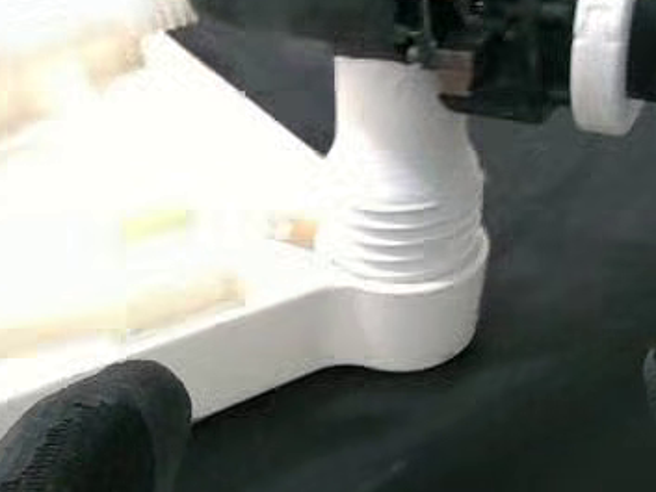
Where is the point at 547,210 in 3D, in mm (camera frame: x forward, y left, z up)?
(345, -101, 16)

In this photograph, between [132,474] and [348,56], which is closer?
[132,474]

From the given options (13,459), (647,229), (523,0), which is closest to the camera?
(13,459)

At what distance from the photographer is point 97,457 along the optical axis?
74mm

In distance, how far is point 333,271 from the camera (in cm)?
24.5

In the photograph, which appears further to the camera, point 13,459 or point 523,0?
point 523,0

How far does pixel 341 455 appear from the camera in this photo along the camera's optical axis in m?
0.23

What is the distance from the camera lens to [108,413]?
0.08 m

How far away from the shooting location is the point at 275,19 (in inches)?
7.43

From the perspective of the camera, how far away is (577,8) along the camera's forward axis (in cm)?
15.5

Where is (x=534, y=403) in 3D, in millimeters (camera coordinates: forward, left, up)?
(250, -70, -54)

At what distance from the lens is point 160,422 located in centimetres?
8.9

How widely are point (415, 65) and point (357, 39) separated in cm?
1.8

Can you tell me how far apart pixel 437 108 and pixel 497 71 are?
31 mm

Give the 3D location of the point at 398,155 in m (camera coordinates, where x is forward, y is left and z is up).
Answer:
(0.214, -0.020, 0.025)

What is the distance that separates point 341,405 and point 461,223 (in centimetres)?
7.2

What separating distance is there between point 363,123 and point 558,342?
0.12 m

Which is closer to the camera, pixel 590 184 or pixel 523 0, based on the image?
pixel 523 0

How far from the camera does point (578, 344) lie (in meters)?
0.27

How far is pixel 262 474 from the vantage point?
0.746ft

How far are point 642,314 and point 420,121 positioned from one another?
0.14m

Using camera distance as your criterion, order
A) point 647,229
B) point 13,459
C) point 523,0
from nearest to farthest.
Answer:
point 13,459 → point 523,0 → point 647,229
